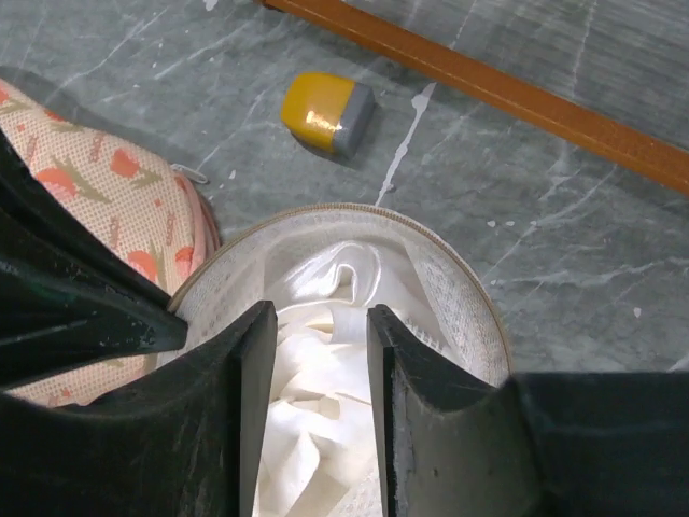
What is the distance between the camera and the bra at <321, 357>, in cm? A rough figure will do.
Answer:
20
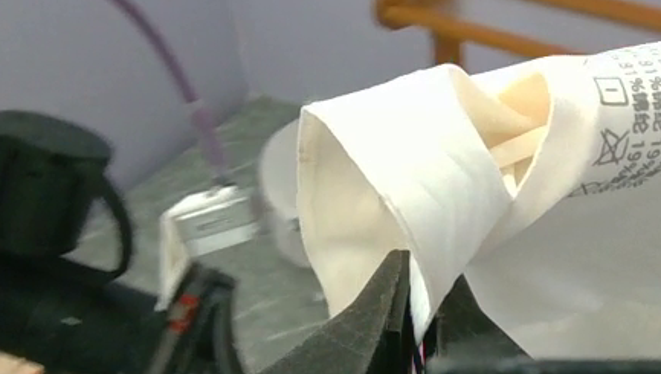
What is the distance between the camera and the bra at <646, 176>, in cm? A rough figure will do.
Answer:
14
